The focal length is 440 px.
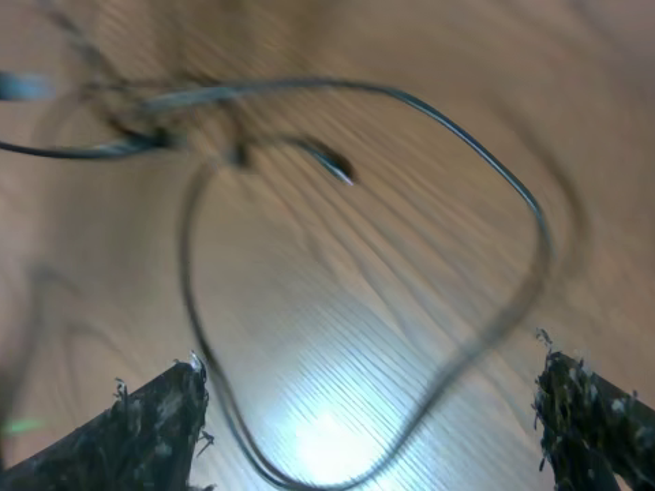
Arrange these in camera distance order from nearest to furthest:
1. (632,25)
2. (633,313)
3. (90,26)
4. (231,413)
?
(633,313)
(632,25)
(231,413)
(90,26)

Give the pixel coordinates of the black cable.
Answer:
(501,171)

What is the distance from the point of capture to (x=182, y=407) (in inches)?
3.56

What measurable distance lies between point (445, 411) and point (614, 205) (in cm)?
15.4

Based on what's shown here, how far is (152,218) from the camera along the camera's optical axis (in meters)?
0.418

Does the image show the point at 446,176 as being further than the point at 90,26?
No

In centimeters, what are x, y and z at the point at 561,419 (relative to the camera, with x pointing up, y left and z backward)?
(-3.4, -4.6, -8.3)

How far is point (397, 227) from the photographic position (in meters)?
0.297

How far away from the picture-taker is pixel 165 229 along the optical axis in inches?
16.01

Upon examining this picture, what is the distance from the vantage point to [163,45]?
1.488ft

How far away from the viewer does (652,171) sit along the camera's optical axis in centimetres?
22.8

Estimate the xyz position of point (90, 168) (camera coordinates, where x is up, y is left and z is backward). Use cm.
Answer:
(8.1, 24.6, -47.7)

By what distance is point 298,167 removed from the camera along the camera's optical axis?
34.6 centimetres

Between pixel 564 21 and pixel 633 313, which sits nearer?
pixel 633 313

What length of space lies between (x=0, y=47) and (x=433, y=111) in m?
0.632

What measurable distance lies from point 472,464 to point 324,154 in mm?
230

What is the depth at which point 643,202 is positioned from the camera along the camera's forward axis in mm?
228

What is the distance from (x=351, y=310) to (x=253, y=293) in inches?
3.37
